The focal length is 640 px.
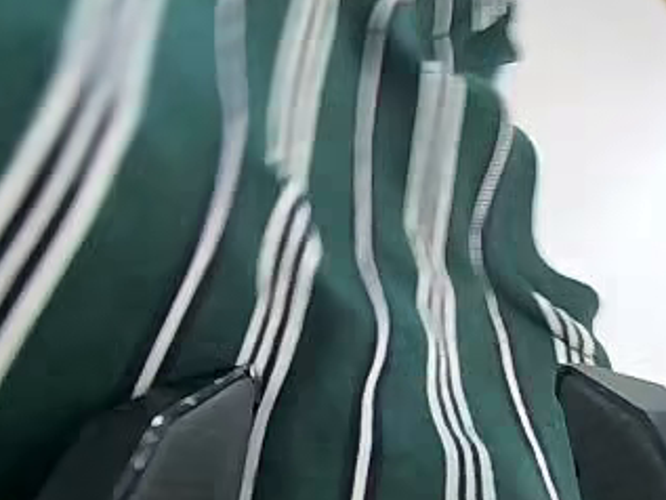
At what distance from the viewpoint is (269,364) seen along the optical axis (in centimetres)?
10.3

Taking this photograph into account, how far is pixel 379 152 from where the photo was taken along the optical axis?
16.3 cm

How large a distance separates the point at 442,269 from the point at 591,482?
0.078 m

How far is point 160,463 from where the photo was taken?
0.067 m

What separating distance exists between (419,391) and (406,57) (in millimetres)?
109

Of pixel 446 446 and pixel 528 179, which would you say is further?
pixel 528 179

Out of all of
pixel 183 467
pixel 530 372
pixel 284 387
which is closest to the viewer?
pixel 183 467

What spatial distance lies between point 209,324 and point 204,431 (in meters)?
0.024

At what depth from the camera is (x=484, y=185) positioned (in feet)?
0.591

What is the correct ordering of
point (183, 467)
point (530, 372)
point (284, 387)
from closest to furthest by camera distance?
point (183, 467) < point (284, 387) < point (530, 372)

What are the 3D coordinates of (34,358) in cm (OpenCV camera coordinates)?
(-3.8, 1.4, 8.3)

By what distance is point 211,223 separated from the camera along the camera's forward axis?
109 millimetres

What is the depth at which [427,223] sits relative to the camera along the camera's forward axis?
159mm

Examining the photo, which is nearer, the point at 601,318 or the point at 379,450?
the point at 379,450

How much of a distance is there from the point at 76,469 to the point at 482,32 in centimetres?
21.7

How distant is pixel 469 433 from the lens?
0.387ft

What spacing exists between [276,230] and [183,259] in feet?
0.073

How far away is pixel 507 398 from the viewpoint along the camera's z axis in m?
0.132

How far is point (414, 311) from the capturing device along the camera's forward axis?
134 mm

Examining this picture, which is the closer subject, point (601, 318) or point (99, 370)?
point (99, 370)

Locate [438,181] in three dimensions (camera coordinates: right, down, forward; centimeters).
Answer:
(2.8, -1.7, 17.1)

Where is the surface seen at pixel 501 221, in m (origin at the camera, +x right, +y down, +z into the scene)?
(0.046, -0.008, 0.176)

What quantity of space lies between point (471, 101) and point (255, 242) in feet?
0.357
